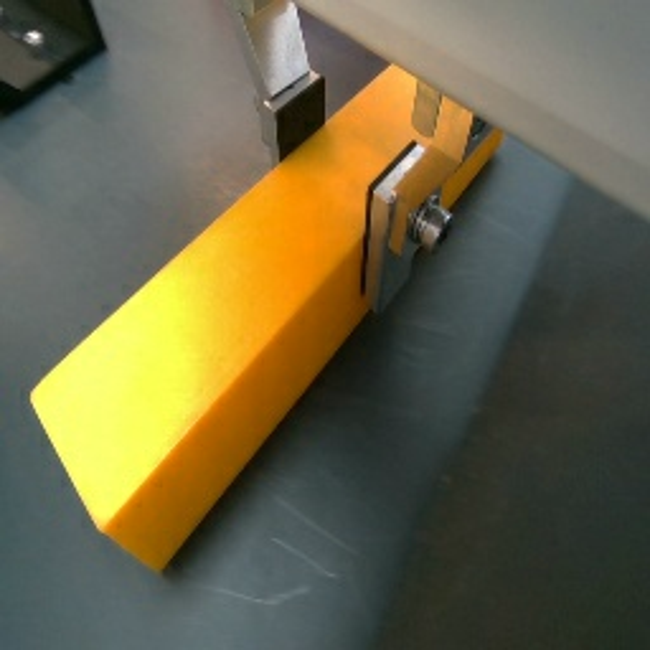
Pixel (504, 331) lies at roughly fifteen centimetres from the camera.
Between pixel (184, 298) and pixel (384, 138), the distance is eight centimetres.
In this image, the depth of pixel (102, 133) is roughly twenty-two centimetres.
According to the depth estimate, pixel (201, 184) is nineteen centimetres from the camera.
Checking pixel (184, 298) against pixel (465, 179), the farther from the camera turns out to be pixel (465, 179).
